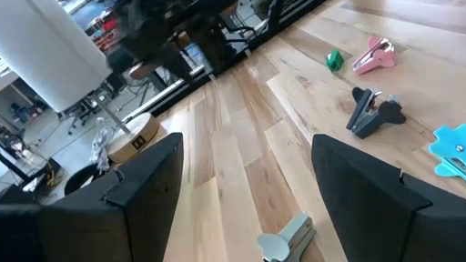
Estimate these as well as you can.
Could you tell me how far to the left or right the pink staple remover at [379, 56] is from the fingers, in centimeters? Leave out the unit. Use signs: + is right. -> +18.9
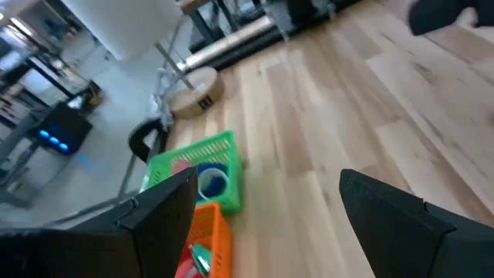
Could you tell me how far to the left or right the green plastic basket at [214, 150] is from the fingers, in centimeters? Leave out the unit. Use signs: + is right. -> -6.4
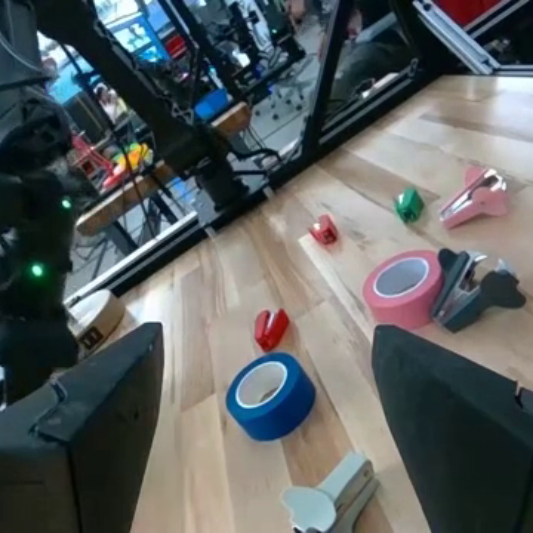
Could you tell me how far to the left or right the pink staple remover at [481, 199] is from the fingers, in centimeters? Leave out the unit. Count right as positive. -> +18.9
